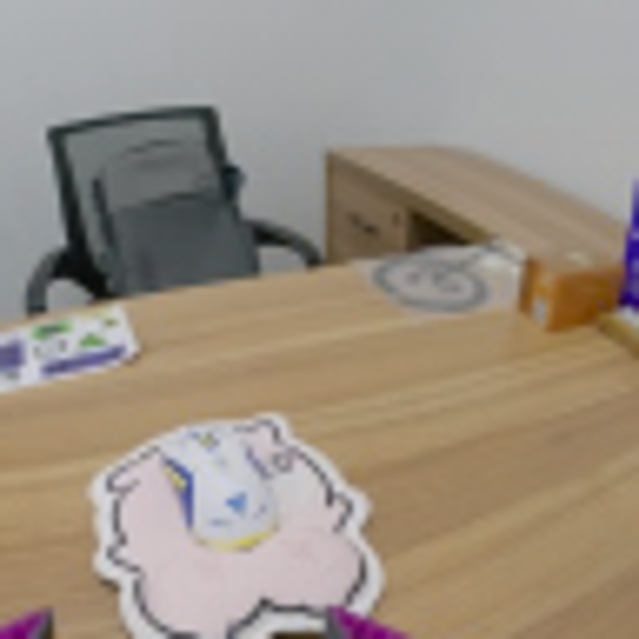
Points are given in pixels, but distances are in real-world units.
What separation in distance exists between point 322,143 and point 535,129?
76.0cm

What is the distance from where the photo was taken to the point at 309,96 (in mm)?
1827

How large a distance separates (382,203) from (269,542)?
3.530 feet

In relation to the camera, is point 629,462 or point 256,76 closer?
point 629,462

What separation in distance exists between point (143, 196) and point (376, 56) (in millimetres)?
1062

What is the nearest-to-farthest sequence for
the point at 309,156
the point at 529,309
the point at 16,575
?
the point at 16,575 → the point at 529,309 → the point at 309,156

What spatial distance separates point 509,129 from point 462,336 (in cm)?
107.5

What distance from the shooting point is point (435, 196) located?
3.910 ft

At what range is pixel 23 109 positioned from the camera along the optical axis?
149.2 centimetres

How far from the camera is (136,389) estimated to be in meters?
0.537

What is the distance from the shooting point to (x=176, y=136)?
4.463 ft

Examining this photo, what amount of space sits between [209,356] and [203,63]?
1363mm

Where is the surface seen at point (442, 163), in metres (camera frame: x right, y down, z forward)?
(0.342, -0.416, 1.499)

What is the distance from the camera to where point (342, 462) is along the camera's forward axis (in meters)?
0.460

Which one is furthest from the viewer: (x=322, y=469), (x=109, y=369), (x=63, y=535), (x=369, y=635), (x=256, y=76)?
(x=256, y=76)

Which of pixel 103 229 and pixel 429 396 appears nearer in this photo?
pixel 429 396

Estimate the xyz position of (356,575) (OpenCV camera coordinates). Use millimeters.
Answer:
(29, 160, 347)

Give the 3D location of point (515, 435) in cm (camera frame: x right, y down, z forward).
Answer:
(18.1, 9.7, 49.9)

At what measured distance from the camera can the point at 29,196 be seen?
1601 millimetres

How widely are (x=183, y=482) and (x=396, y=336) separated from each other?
1.081 feet

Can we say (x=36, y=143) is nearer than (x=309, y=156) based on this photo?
Yes

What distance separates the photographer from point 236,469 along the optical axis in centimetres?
38.8

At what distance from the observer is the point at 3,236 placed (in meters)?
1.614
